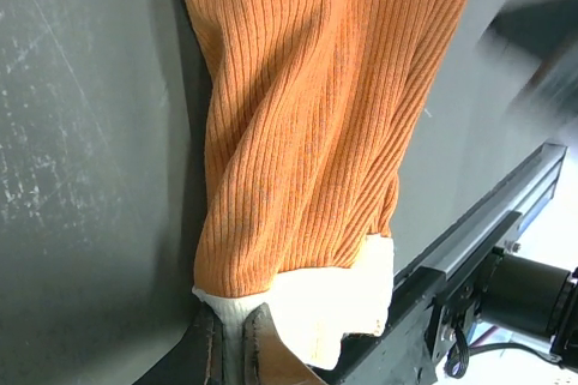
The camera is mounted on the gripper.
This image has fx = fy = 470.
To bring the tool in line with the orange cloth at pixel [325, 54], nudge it right.
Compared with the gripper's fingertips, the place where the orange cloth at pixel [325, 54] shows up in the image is higher.
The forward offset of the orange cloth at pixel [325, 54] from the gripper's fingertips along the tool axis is 3.9 cm.
